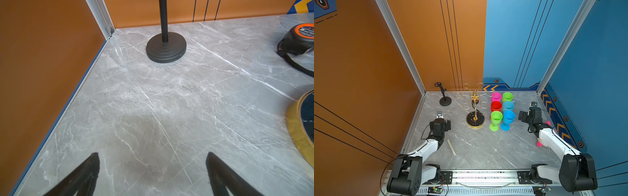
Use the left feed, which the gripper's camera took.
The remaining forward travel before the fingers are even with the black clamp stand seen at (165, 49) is 0.241 m.
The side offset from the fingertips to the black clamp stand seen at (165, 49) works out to 0.031 m to the right.
